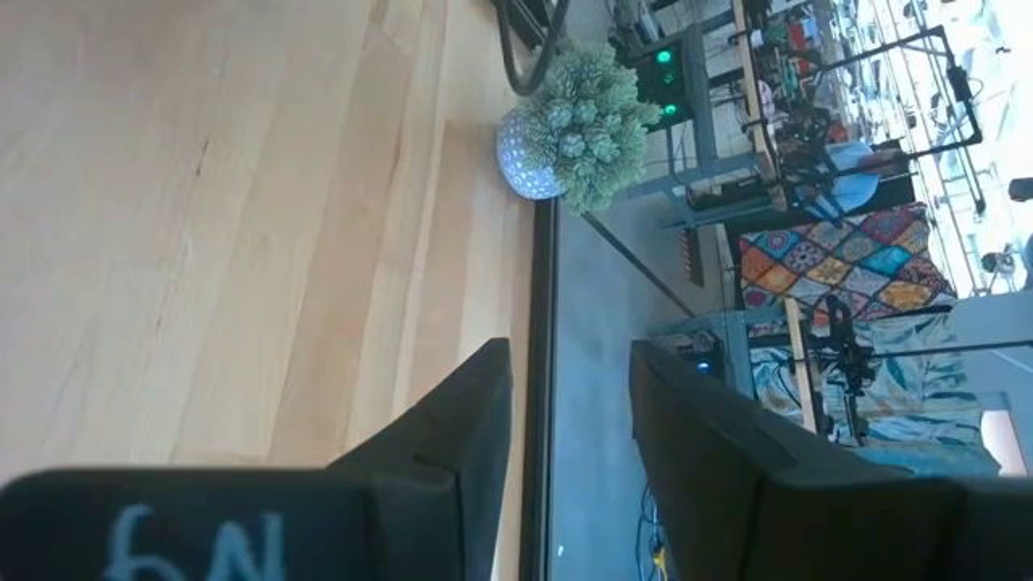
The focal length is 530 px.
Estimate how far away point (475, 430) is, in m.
0.069
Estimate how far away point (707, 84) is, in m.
3.266
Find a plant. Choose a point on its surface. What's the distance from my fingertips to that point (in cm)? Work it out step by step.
Where the fingertips would meet: pixel (569, 377), depth ≈ 10.9 cm
Plant: pixel (586, 115), depth ≈ 44.1 cm
Ahead = object depth − fingertip depth = 44.1 − 10.9 = 33.2 cm
Right of the fingertips ≈ 4.7 cm
Down from the fingertips ≈ -16.4 cm
Straight-line distance = √(ahead² + right² + down²) = √(33.2² + 4.7² + (-16.4)²) = 37.3 cm
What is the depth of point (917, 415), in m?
3.210
